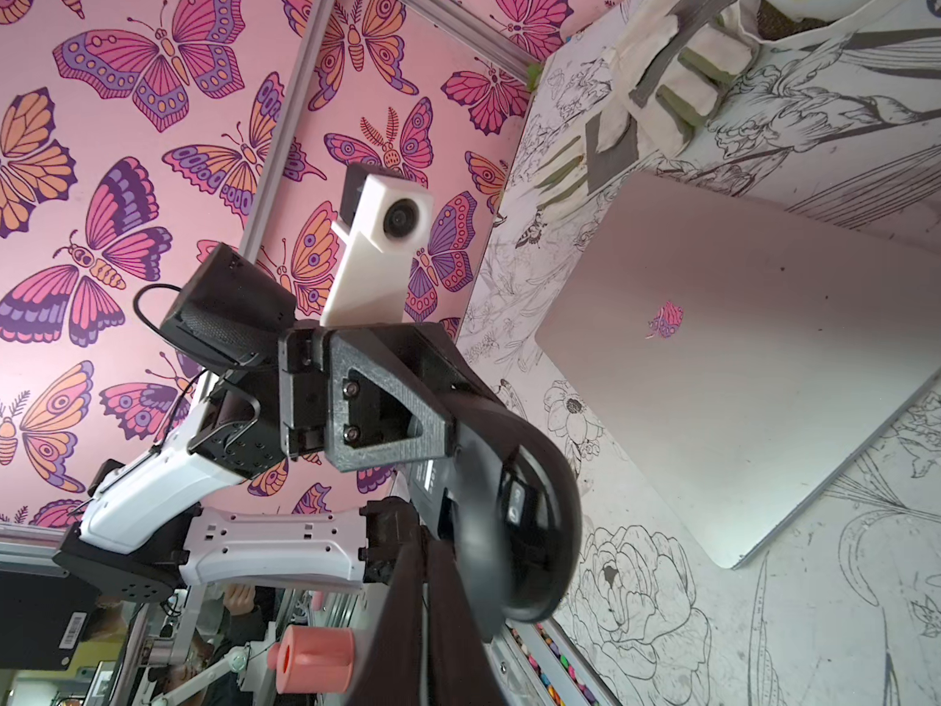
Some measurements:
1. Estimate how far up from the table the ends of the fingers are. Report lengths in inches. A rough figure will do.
11
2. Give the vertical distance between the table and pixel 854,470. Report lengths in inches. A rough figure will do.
0
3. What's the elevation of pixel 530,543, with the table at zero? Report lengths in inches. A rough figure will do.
10
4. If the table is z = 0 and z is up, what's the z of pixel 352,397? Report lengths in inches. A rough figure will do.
11
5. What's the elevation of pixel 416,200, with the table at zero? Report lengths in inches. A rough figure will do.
11
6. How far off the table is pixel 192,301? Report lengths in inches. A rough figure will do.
15
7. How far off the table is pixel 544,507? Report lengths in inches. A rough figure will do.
10
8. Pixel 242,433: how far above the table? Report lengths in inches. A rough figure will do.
13
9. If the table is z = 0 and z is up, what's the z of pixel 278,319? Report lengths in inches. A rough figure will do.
13
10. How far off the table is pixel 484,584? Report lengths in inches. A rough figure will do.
10
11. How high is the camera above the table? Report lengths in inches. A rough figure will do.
13
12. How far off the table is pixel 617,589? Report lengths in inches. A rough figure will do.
0
